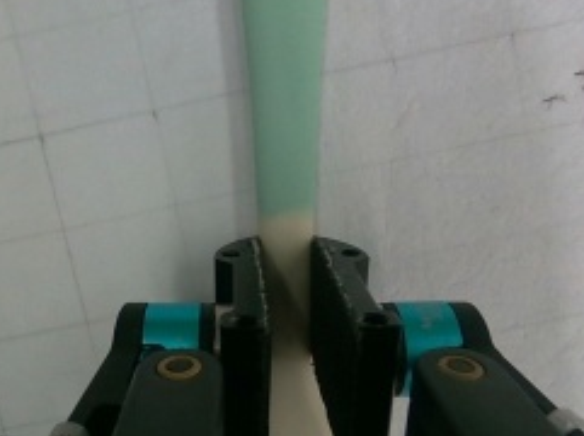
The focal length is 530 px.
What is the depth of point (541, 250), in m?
0.109
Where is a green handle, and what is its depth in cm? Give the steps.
Location: (289, 98)
Edge pixels: (253, 98), (321, 98)
Apparent size = 321 − 253 = 68 px
True size ≈ 1.4 cm
Distance from the camera = focal length × true size ÷ apparent size = 530 × 1.4 ÷ 68 = 10.9 cm
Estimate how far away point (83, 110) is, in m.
0.107
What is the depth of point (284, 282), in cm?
9.6
